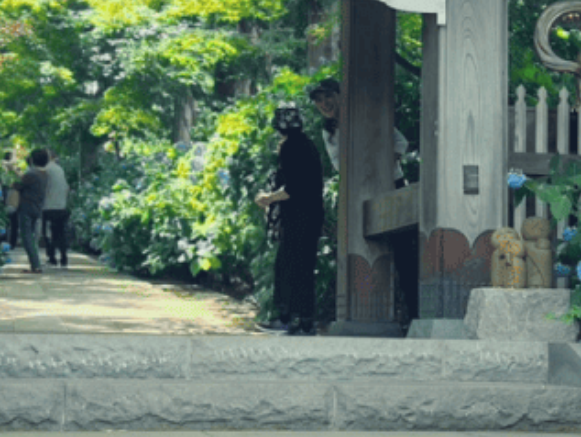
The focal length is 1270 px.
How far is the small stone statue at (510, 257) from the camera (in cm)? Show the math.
Endpoints: (508, 226), (508, 288)
True span ≈ 33.8 cm
Span in the image = 288 - 226 = 62 px
Depth = focal length × true span / span in the image = 1270 × 33.8 / 62 = 692.4 cm
